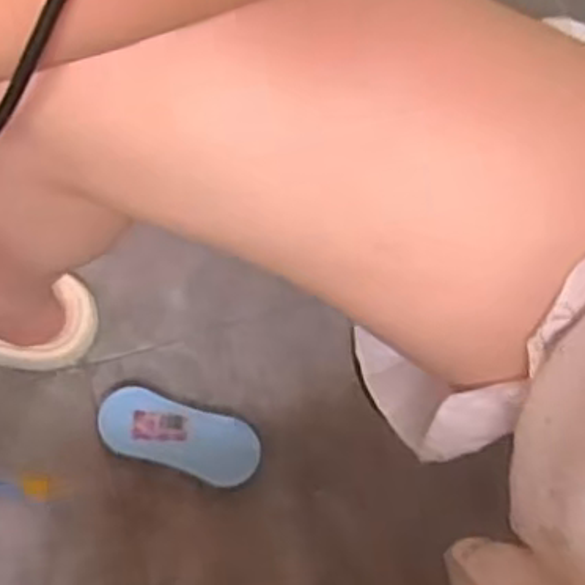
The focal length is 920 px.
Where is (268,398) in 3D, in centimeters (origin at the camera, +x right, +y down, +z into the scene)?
(-2.1, 8.8, 75.6)

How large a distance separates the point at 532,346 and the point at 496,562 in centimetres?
10.6

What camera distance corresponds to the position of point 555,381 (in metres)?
0.393

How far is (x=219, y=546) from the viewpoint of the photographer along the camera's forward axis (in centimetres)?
70.9

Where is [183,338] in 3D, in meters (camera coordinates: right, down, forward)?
(-0.093, 0.040, 0.771)

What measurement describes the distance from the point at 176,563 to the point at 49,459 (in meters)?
0.132

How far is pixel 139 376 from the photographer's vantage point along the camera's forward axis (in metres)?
0.751

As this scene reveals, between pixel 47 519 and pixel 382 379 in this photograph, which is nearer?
pixel 382 379

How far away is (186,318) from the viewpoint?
30.29 inches

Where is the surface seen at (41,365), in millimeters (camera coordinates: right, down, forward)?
(-207, 60, 735)

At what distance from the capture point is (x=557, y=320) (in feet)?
1.329

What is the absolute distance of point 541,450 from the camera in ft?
1.275

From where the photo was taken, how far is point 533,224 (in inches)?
15.14

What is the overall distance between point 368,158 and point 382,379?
0.787 ft

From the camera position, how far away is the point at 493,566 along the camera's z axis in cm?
43.7

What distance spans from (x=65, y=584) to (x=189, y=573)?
0.320 feet

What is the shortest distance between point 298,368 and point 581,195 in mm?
404

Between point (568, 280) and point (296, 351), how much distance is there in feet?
1.261

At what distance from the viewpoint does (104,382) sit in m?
0.744
